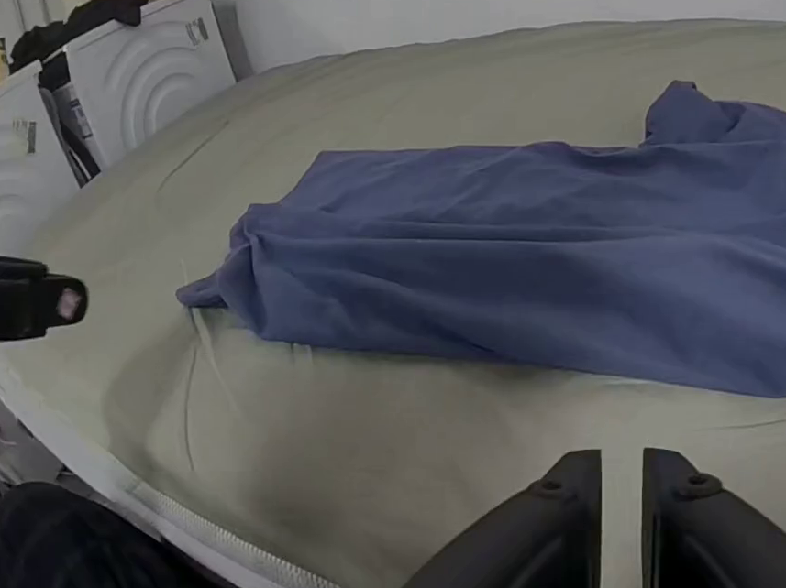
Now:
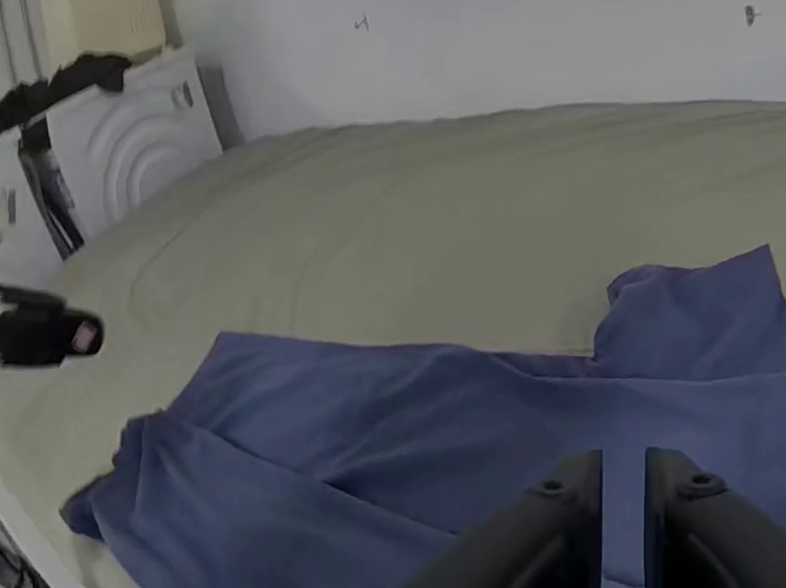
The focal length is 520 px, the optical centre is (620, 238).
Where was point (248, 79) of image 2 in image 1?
[260, 14]
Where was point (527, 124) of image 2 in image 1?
[539, 37]
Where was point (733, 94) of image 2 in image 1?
[735, 15]
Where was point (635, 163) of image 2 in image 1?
[644, 61]
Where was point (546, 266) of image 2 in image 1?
[566, 132]
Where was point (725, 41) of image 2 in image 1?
out of view
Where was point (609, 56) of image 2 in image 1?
out of view
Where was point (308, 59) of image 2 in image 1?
out of view
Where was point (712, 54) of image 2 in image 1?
out of view
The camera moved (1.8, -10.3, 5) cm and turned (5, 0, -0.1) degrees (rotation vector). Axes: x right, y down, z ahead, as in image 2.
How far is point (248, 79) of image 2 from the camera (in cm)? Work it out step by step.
In image 1: (260, 14)
Lens distortion: too large to triangulate
Estimated depth: about 131.7 cm
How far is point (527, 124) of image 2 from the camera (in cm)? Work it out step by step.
In image 1: (539, 37)
Lens distortion: too large to triangulate
Estimated depth: about 102.6 cm
